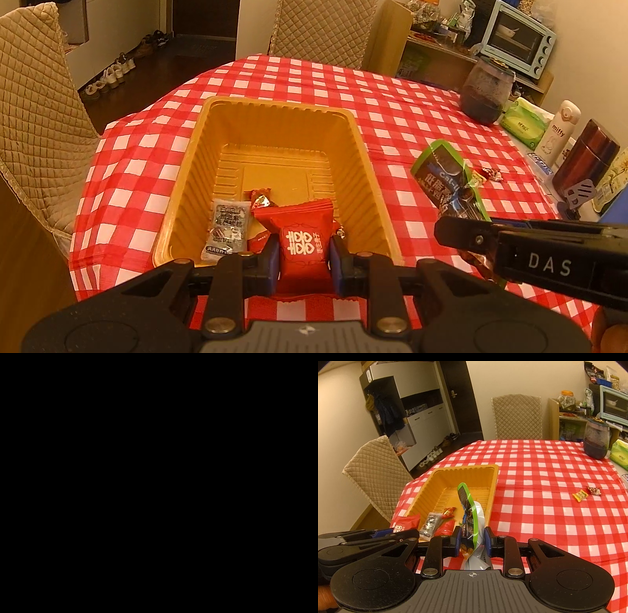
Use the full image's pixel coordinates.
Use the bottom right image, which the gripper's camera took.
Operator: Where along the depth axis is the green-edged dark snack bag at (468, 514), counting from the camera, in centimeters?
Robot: Around 14.4 cm
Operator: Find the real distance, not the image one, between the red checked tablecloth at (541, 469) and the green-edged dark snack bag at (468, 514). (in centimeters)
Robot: Around 41.4 cm
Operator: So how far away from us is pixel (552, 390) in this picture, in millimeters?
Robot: Around 937 mm
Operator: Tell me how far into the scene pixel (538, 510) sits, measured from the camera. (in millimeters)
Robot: Around 341 mm
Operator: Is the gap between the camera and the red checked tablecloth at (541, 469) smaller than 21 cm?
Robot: No
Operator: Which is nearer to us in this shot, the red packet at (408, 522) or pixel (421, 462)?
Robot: The red packet at (408, 522)
